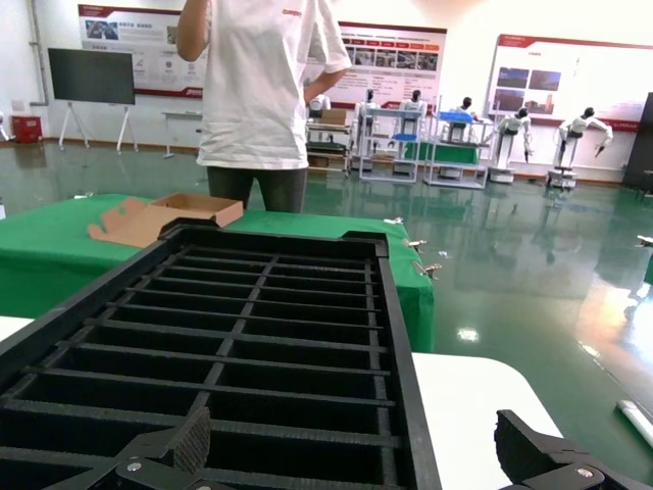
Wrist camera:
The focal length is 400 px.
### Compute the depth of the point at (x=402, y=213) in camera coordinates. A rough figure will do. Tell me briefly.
4.4 m, roughly.

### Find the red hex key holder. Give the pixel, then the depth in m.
I can't spot any red hex key holder.

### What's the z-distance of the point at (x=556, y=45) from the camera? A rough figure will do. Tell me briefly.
Roughly 6.1 m.

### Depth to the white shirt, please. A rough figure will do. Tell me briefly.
1.3 m, roughly.

